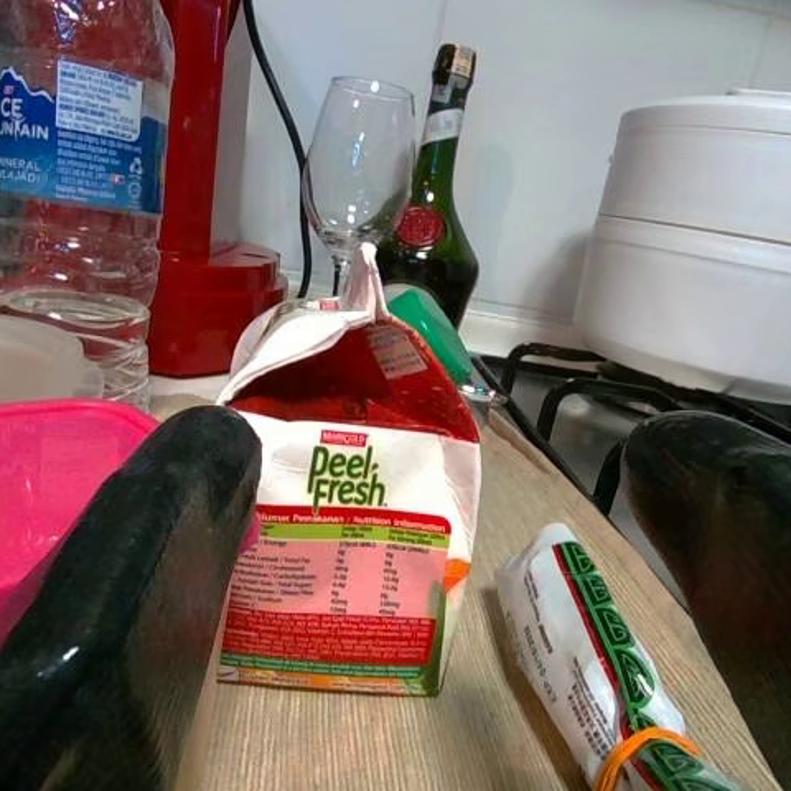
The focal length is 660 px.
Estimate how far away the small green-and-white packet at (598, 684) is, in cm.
14.9
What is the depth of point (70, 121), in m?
0.233
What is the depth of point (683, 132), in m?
0.388
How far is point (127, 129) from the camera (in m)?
0.243
